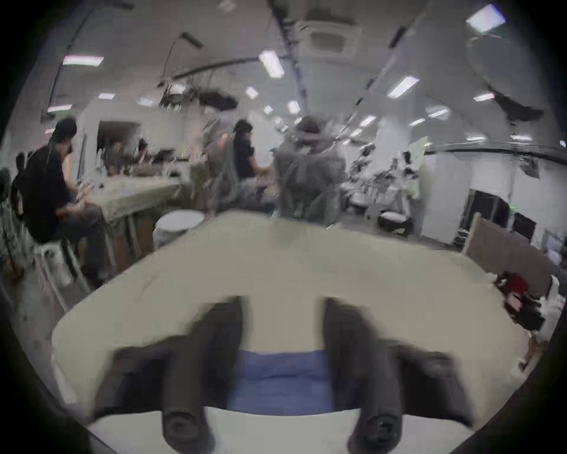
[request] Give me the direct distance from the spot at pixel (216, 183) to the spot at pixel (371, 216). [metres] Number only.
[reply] 3.33
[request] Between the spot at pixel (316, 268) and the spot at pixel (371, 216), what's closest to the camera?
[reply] spot at pixel (316, 268)
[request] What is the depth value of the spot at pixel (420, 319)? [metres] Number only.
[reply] 0.35
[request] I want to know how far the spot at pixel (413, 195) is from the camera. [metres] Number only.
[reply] 2.89
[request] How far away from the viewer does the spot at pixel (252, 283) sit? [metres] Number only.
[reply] 0.47
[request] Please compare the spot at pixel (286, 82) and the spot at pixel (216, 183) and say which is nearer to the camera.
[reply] spot at pixel (216, 183)
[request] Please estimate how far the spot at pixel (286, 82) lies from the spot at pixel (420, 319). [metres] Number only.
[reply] 7.19
